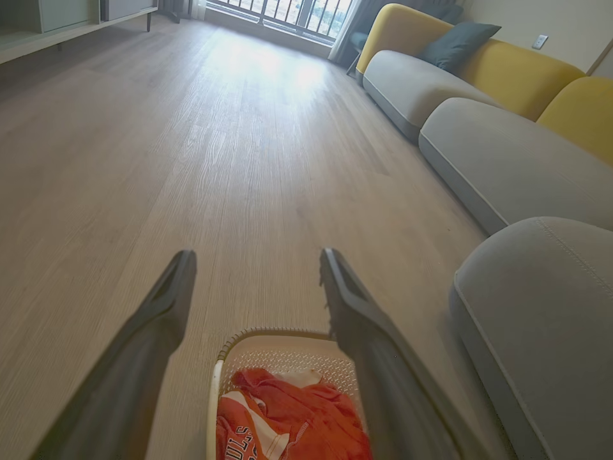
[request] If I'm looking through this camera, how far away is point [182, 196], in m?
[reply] 0.864 metres.
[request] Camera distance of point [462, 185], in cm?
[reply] 142.7 centimetres.
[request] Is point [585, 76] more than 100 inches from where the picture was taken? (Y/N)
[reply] N.
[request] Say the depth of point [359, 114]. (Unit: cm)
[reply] 209.2 centimetres.
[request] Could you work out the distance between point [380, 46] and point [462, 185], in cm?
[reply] 183.6 centimetres.
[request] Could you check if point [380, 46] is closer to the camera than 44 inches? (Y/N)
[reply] N.
